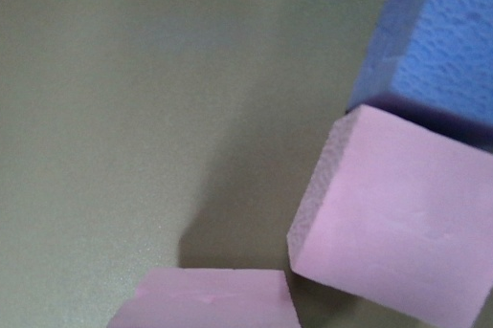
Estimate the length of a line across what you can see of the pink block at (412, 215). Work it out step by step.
True size ≈ 5.7 cm
Endpoints: (380, 303), (442, 137)
Apparent size = √((442 - 380)² + (303 - 137)²) = 177 px
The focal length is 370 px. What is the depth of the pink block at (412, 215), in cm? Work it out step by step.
Distance from the camera = focal length × true size / apparent size = 370 × 5.7 / 177 = 11.9 cm
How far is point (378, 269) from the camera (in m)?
0.122
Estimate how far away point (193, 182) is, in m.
0.183
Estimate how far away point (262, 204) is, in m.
0.181
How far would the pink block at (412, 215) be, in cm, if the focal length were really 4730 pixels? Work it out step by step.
Distance from the camera = focal length × true size / apparent size = 4730 × 5.7 / 177 = 152.3 cm
